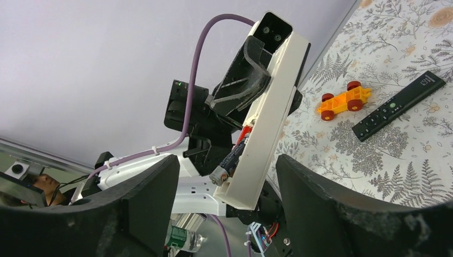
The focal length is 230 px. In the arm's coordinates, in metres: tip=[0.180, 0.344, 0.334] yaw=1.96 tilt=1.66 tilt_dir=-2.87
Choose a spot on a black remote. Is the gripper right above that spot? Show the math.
Black remote: pixel (428, 82)
Going straight down, the gripper lands at: (236, 163)
Gap right in the picture: about 0.122 m
Gap up in the picture: about 0.228 m
Picture right, in the arm's axes = (cos(yaw), sin(yaw)) = (cos(1.96), sin(1.96)) = (-0.379, 0.925)
Picture up, in the arm's axes = (-sin(yaw), cos(yaw)) = (-0.925, -0.379)
Move = gap right * picture right + gap up * picture up = 0.122 * (-0.379, 0.925) + 0.228 * (-0.925, -0.379) = (-0.257, 0.026) m
Goal = tip + move = (0.180, 0.344) + (-0.257, 0.026) = (-0.077, 0.370) m
Length of the move = sqrt((-0.257)^2 + 0.026^2) = 0.258 m
Lined up (within 0.02 m)? 0.258 >= 0.02, so no
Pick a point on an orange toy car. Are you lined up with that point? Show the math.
Orange toy car: pixel (350, 101)
Going straight down, the gripper lands at: (236, 163)
Gap right in the picture: about 0.014 m
Gap up in the picture: about 0.289 m
Picture right, in the arm's axes = (cos(yaw), sin(yaw)) = (cos(1.96), sin(1.96)) = (-0.379, 0.925)
Picture up, in the arm's axes = (-sin(yaw), cos(yaw)) = (-0.925, -0.379)
Move = gap right * picture right + gap up * picture up = 0.014 * (-0.379, 0.925) + 0.289 * (-0.925, -0.379) = (-0.273, -0.097) m
Goal = tip + move = (0.180, 0.344) + (-0.273, -0.097) = (-0.093, 0.247) m
Length of the move = sqrt((-0.273)^2 + (-0.097)^2) = 0.290 m
Lined up (within 0.02 m)? 0.290 >= 0.02, so no
